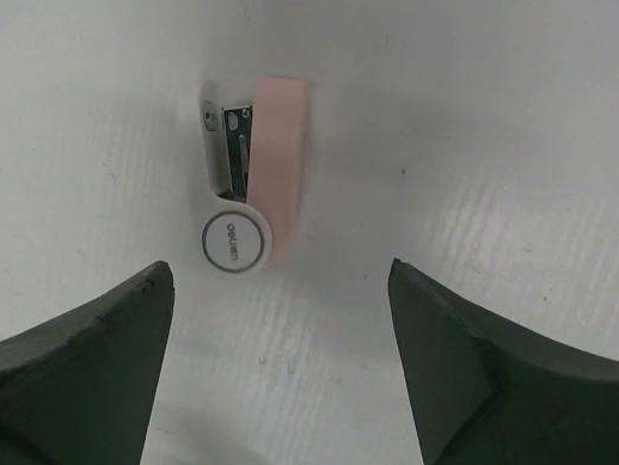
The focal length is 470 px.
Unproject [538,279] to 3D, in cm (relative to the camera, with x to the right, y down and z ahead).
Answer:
(8.3, 1.7, 17.3)

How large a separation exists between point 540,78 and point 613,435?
13.5 centimetres

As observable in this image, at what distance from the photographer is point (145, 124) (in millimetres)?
173

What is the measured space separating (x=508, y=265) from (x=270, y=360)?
9.8cm

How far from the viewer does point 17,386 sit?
61 millimetres

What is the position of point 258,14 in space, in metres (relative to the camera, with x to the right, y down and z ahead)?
(-0.018, -0.077, 0.161)

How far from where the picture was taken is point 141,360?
0.11 meters

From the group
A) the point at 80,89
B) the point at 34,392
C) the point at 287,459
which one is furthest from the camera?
the point at 287,459

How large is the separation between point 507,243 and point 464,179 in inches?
1.11

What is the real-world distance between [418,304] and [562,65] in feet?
0.33

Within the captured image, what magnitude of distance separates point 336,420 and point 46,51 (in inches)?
7.28

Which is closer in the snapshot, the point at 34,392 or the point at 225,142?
the point at 34,392

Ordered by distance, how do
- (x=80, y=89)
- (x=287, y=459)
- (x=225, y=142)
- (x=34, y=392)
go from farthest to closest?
(x=287, y=459) > (x=80, y=89) > (x=225, y=142) > (x=34, y=392)

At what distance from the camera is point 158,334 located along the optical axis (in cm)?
12.9

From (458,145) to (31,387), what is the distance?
0.480ft

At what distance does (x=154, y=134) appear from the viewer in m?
0.17

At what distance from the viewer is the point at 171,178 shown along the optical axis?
0.18 m

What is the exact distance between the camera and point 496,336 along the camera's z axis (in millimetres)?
89

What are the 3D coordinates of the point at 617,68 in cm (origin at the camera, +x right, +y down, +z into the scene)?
(10.2, -5.4, 15.6)

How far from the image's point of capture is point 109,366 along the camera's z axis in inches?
3.67

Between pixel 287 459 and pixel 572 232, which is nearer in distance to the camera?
pixel 572 232

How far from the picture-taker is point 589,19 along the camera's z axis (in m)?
0.15
